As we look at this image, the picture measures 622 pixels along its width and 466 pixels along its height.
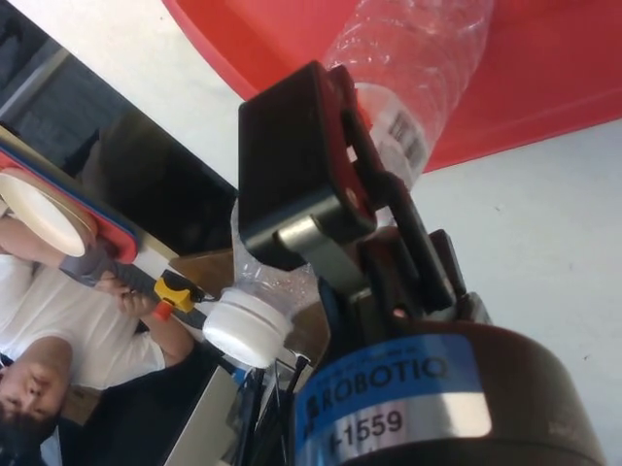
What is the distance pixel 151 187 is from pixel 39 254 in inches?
12.72

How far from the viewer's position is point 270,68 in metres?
0.436

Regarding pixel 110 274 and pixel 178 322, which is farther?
pixel 178 322

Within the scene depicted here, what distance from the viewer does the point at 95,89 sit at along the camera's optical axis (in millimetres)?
2365

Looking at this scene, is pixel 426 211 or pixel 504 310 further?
pixel 504 310

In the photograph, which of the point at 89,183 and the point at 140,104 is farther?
the point at 89,183

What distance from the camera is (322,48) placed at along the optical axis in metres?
0.410

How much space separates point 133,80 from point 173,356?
126.9 centimetres

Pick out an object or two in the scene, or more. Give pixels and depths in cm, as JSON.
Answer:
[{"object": "white shirt", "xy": [58, 331], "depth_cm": 157.1}, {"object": "bottle", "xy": [417, 68], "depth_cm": 28.0}]

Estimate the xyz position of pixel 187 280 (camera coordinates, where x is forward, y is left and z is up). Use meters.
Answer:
(1.311, 0.279, -0.080)

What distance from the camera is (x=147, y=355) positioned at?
5.517 ft

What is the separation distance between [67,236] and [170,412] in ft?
2.502

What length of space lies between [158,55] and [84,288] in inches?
48.56

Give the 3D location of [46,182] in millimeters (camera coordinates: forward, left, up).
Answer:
(1117, 499, 117)

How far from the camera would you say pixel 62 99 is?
2.586 meters

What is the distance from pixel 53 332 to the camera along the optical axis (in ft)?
5.133

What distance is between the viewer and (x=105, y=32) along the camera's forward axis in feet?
1.708

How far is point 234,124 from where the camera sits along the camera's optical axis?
1.802ft
